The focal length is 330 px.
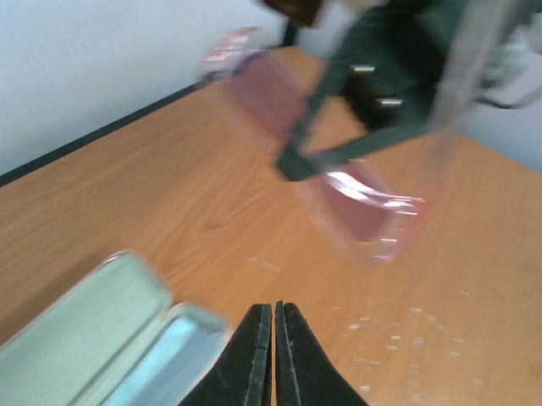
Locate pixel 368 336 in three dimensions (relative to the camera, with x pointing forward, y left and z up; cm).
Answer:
(32.7, -10.0, -13.1)

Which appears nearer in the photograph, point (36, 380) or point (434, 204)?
point (36, 380)

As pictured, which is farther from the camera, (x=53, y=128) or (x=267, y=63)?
(x=53, y=128)

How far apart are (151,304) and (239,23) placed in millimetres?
522

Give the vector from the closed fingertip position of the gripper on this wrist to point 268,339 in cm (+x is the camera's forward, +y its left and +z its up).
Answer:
(-2.0, 0.1, 0.4)

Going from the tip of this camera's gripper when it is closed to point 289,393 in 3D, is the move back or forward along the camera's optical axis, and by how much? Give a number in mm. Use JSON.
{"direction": "back", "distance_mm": 37}

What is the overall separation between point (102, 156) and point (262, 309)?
1.275 feet

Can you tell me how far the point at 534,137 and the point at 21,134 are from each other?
80.9 cm

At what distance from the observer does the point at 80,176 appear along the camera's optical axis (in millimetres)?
380

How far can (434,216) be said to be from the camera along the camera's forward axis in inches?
18.18

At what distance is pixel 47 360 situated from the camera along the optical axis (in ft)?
0.789

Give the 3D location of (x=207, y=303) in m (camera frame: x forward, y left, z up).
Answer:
(0.315, 0.058, -0.095)

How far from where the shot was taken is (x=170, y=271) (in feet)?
1.080

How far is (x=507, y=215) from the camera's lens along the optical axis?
499 millimetres

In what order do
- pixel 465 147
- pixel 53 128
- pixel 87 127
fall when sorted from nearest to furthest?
pixel 53 128, pixel 87 127, pixel 465 147

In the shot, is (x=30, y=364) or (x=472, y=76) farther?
(x=30, y=364)

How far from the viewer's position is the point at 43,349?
9.50 inches

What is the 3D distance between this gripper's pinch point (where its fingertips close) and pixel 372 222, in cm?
10.4

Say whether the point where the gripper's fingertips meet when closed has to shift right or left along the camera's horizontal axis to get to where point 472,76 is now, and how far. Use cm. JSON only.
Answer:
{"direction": "right", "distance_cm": 8.7}

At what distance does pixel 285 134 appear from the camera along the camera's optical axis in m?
0.175

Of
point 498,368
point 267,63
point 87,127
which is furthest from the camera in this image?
point 87,127

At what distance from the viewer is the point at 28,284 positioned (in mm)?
292

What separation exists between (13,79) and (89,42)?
9.1 centimetres

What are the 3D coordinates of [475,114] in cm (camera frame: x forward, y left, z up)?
(64.0, -40.5, 17.5)

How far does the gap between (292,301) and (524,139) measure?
1.906ft

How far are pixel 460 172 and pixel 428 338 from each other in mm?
322

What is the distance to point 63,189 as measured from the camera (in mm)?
364
